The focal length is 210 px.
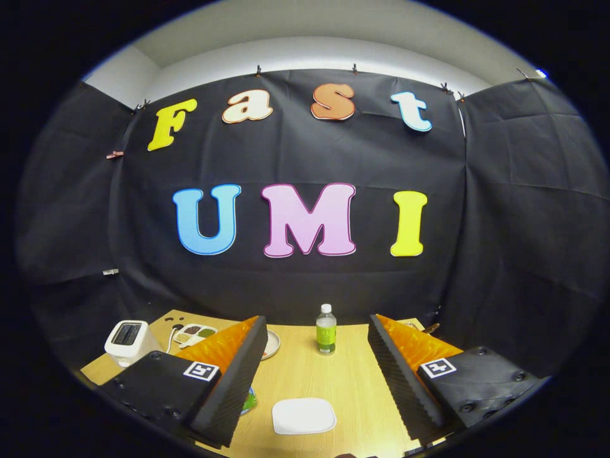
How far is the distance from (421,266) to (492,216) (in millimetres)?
429

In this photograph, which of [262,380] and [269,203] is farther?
[269,203]

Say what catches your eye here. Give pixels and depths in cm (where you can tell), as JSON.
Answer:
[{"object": "wooden table", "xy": [345, 381], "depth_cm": 40.6}, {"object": "green bottle", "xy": [326, 331], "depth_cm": 51.7}, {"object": "white toaster", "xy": [126, 340]}, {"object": "small compartment tray", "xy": [196, 334], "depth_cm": 61.5}, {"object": "round plate", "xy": [272, 343], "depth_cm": 60.8}]

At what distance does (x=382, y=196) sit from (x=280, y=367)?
0.778 m

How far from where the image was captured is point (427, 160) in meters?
0.765

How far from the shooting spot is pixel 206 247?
81.2cm

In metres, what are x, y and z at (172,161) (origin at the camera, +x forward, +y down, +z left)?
(0.820, -0.380, 0.651)

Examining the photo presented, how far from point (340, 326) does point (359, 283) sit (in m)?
0.215

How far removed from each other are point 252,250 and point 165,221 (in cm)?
47.7

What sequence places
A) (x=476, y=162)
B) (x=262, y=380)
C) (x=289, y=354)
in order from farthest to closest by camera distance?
(x=476, y=162)
(x=289, y=354)
(x=262, y=380)

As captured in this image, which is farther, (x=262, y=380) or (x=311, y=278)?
(x=311, y=278)

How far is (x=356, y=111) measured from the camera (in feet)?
2.579

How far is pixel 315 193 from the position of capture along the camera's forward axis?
77.7cm

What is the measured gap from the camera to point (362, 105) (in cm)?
78.4

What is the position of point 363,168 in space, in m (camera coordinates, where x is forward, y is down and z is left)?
(0.772, -0.275, -0.226)

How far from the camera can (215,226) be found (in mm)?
806

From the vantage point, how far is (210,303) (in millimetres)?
829

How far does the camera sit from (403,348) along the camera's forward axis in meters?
0.084
